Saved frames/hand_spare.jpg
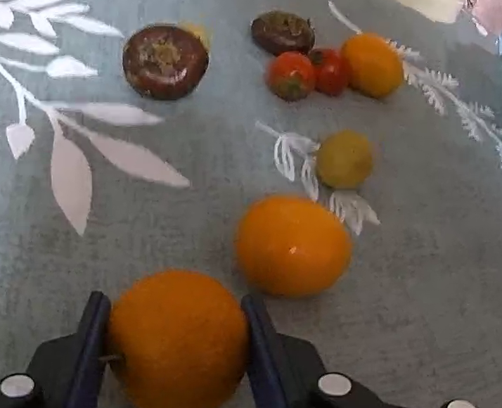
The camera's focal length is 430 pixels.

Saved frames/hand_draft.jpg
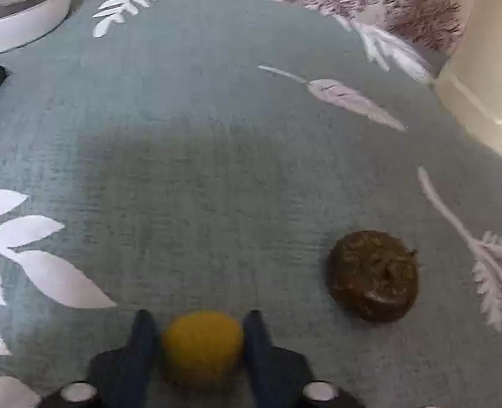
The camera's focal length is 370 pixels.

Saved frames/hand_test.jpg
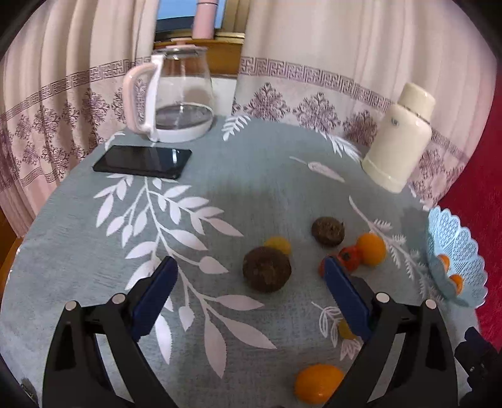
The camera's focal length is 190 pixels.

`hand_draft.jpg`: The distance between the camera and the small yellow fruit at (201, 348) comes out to 0.10 m.
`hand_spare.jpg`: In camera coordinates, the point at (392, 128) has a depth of 0.25 m.
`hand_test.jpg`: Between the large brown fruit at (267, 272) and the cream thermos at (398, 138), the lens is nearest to the large brown fruit.
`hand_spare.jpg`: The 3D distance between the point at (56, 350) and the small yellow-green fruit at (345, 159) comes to 0.15 m.
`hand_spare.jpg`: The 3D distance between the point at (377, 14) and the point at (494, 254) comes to 0.26 m.
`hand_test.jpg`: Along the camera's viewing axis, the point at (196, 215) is 0.22 m out.
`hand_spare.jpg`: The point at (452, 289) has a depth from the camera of 0.19 m.
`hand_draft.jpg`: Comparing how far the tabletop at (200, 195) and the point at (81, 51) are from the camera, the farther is the point at (81, 51).
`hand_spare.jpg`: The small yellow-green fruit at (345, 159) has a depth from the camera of 0.19 m.
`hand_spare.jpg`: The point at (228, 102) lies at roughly 0.23 m from the camera.
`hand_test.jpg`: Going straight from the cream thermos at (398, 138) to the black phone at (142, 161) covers 0.48 m.
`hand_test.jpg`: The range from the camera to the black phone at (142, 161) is 0.27 m.
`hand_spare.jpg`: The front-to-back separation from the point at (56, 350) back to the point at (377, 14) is 0.29 m.
